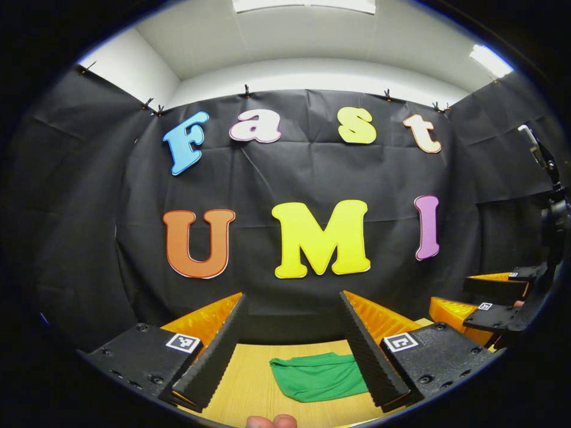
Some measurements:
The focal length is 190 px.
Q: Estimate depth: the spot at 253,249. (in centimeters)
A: 61.6 centimeters
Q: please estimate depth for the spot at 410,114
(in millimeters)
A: 713 millimeters
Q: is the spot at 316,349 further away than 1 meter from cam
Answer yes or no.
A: No
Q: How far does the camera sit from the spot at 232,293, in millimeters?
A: 575 millimeters
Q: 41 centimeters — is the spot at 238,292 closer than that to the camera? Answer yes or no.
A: No
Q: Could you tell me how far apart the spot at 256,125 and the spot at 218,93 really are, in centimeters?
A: 48.6 centimeters
